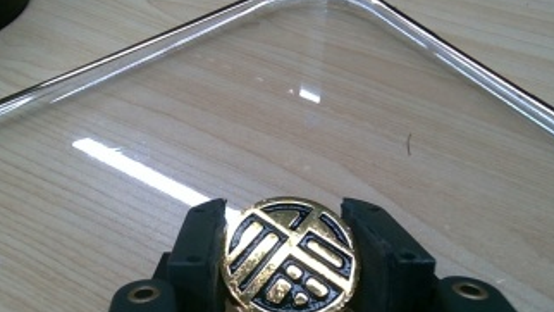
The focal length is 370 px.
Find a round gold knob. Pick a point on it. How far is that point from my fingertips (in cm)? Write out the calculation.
Where the fingertips would meet: pixel (279, 230), depth ≈ 11.2 cm
Round gold knob: pixel (289, 257), depth ≈ 7.6 cm
Forward = object depth − fingertip depth = 7.6 − 11.2 = -3.6 cm
Right of the fingertips ≈ -0.1 cm
Down from the fingertips ≈ 0.3 cm
Distance = √(forward² + right² + down²) = √((-3.6)² + (-0.1)² + 0.3²) = 3.6 cm
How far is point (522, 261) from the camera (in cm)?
11.8
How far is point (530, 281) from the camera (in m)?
0.11
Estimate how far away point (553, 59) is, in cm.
17.3
